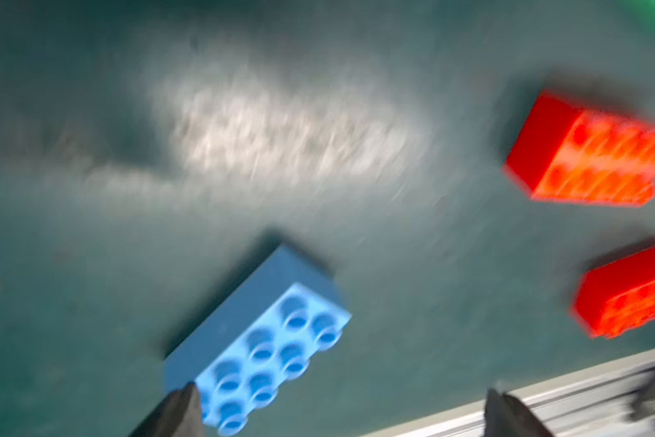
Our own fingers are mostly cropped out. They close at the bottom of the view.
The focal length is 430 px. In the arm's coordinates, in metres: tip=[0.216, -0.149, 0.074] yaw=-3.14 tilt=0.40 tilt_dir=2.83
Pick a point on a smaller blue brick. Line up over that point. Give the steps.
Smaller blue brick: pixel (280, 321)
Going straight down, the gripper lands at: (273, 232)
Error right in the picture ~ -0.004 m
Error up in the picture ~ -0.019 m
Picture right, in the arm's axes = (cos(yaw), sin(yaw)) = (cos(-3.14), sin(-3.14)) = (-1.000, -0.002)
Picture up, in the arm's axes = (-sin(yaw), cos(yaw)) = (0.002, -1.000)
Move = error right * picture right + error up * picture up = -0.004 * (-1.000, -0.002) + (-0.019) * (0.002, -1.000) = (0.004, 0.019) m
Target = tip + move = (0.216, -0.149) + (0.004, 0.019) = (0.220, -0.130) m
Distance to move = sqrt(0.004**2 + 0.019**2) = 0.019 m
Lined up already (within 0.02 m)? 0.019 < 0.02, so yes
